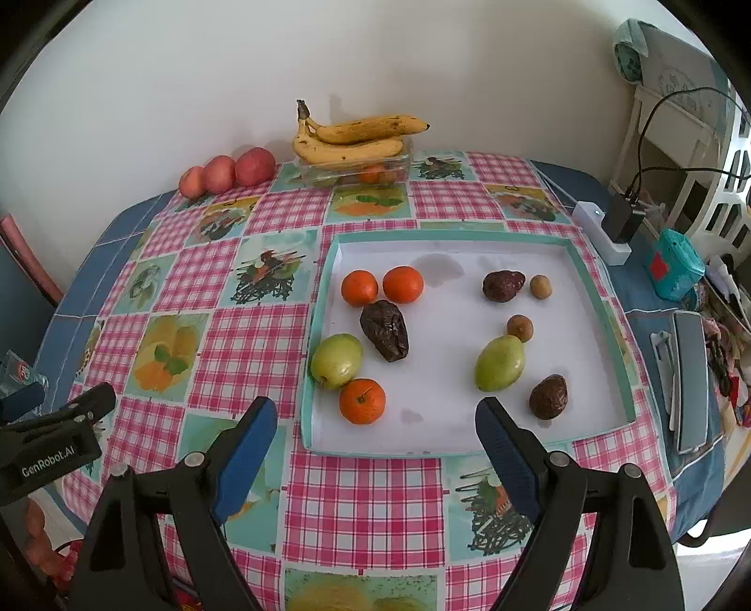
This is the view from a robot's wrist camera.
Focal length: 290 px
1. In standard pixel coordinates, does the green pear-shaped fruit near (499, 368) have a smaller x-coordinate than the wrinkled dark oblong fruit near (381, 321)?
A: no
B: yes
A
2. Suppose the robot spins its wrist half a turn around the camera's viewing axis. Would the green pear-shaped fruit near (499, 368) then appear left or right of the wrinkled dark oblong fruit near (381, 321)?
A: left
B: right
A
